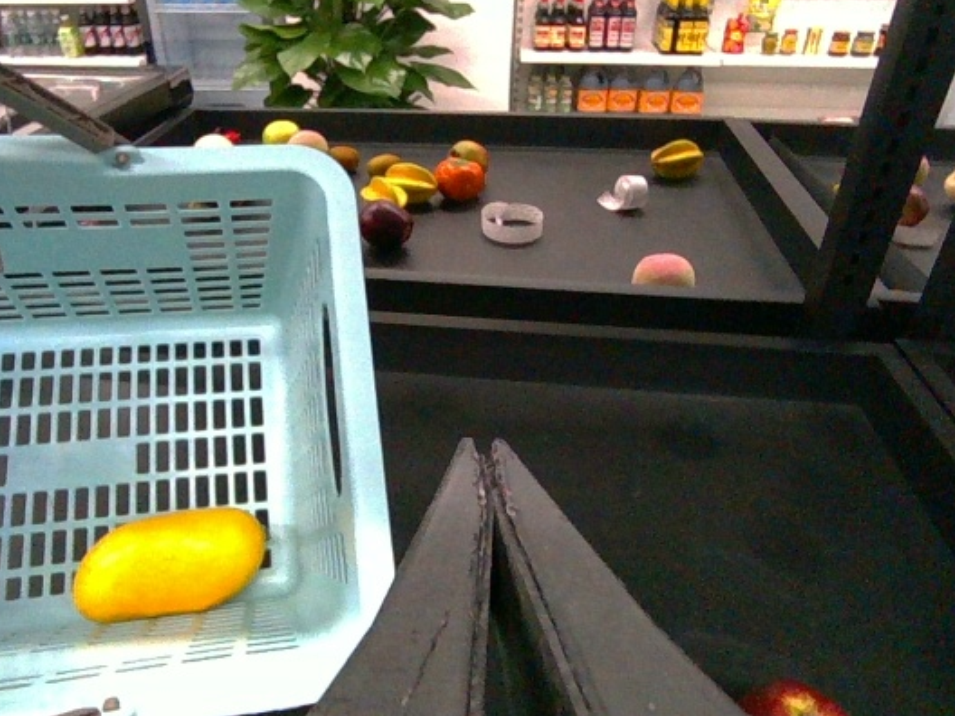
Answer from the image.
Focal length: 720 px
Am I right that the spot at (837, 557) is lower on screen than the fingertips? yes
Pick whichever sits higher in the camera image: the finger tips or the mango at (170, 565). the finger tips
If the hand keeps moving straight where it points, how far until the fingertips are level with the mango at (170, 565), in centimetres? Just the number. 22.7
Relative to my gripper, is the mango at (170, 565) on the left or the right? left
